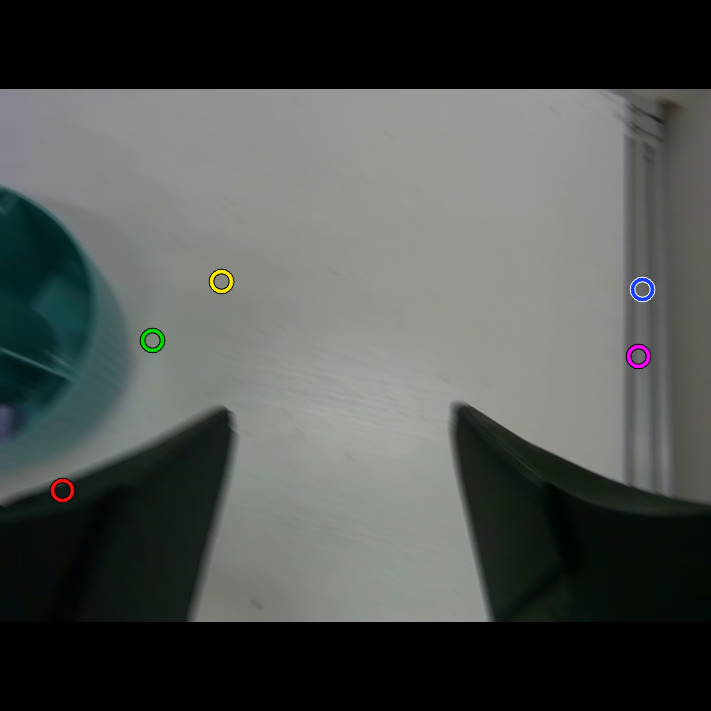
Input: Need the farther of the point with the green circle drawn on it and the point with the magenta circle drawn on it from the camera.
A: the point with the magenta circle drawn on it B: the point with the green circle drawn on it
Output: A
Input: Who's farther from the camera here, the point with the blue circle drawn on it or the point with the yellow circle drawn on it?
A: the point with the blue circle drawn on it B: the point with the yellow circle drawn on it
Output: A
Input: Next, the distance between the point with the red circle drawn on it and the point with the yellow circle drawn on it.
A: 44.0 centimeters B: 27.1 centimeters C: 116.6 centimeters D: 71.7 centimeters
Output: B
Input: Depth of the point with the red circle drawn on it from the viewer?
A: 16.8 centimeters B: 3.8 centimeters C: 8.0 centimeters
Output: C
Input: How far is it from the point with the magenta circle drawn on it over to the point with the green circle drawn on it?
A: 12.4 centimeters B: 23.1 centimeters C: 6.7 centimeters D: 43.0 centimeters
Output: D
